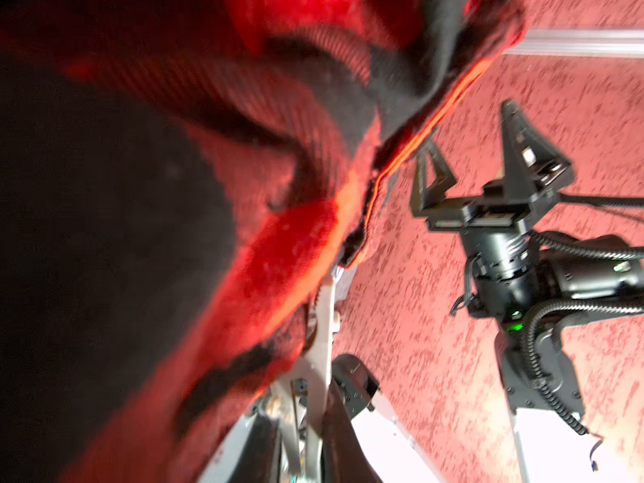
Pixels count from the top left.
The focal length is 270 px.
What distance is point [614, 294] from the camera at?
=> 26.8 centimeters
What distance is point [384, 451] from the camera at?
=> 32.3 centimeters
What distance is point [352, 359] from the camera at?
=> 39.4 centimeters
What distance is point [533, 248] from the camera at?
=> 28.6 centimeters
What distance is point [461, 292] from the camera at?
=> 64.2 centimeters
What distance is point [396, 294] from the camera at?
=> 69.0 centimeters
